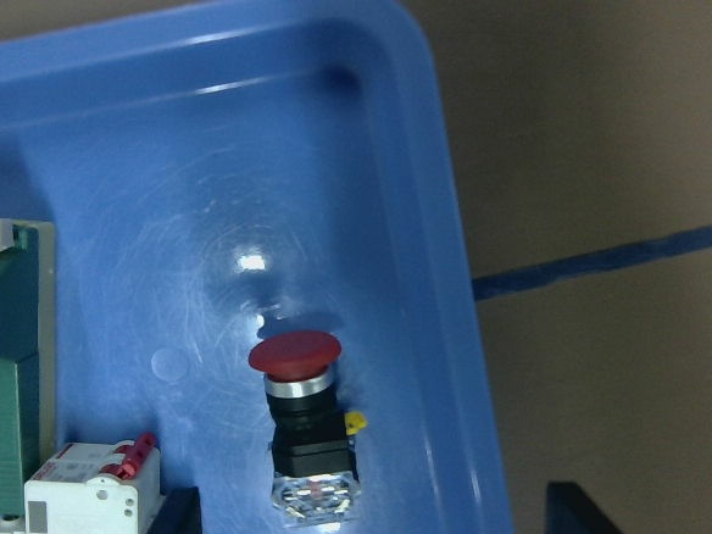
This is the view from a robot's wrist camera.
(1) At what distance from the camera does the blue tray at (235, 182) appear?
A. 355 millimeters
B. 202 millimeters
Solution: B. 202 millimeters
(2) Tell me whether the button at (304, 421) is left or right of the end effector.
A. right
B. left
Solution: B. left
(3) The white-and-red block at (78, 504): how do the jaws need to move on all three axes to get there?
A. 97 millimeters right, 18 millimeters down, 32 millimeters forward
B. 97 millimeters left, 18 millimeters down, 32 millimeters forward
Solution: B. 97 millimeters left, 18 millimeters down, 32 millimeters forward
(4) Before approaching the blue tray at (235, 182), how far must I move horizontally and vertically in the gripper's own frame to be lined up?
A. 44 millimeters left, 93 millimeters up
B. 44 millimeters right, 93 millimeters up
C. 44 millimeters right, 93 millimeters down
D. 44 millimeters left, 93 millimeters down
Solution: A. 44 millimeters left, 93 millimeters up
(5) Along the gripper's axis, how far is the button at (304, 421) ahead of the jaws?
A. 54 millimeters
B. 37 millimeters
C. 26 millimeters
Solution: B. 37 millimeters
